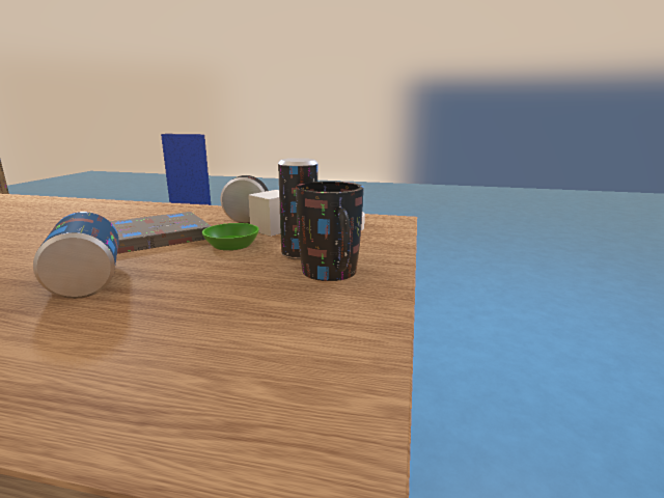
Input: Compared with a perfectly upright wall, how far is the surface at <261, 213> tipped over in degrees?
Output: 0°
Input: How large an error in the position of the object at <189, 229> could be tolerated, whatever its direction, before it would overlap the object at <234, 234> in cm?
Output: 0.7 cm
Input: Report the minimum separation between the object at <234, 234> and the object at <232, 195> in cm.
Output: 7.5 cm
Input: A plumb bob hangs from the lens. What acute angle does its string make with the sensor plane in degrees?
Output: 19°
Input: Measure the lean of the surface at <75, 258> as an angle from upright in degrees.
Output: 0°
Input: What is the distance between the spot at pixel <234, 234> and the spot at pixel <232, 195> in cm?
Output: 10.1 cm
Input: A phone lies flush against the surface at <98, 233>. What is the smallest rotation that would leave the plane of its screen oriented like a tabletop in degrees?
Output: 40°
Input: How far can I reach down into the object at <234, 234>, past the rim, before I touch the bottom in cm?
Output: 1.7 cm
